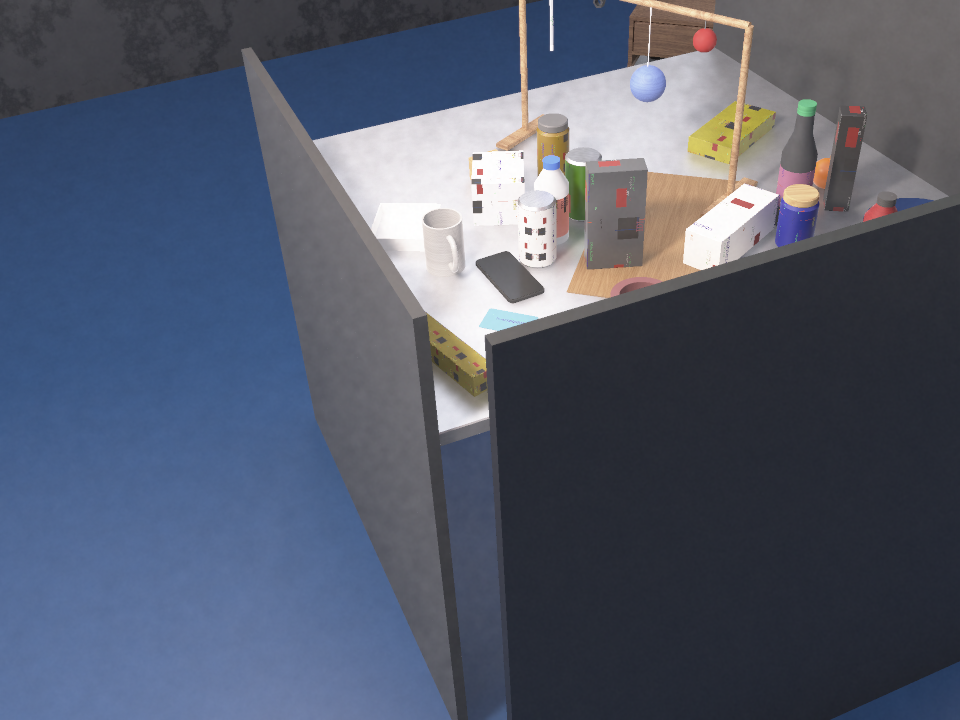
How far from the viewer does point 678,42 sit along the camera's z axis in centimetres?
323.2

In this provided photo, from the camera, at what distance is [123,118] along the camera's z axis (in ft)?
13.63

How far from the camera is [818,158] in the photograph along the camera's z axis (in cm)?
208.4

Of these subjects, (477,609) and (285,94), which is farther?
(285,94)

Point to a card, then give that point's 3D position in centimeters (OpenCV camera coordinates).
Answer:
[504, 319], at (4.0, -6.6, 172.3)

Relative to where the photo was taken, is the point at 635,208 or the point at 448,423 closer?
the point at 448,423

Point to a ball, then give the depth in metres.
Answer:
(648, 83), 1.918 metres

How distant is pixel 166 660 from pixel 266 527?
0.39 m

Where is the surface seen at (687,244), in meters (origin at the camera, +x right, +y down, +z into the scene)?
(0.354, -0.197, 1.791)

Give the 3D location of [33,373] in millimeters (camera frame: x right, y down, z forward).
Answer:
(-1241, 38, 2921)

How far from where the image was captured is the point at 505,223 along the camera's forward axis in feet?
6.39

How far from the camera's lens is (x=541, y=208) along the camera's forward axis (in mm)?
1758

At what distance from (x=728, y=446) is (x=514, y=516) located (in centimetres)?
30.4

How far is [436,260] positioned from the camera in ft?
5.93

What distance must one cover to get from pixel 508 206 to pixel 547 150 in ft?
0.47

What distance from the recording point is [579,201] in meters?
1.91

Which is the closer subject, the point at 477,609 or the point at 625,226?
the point at 625,226

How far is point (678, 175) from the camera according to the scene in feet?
6.74

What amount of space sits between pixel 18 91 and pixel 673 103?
9.767 feet
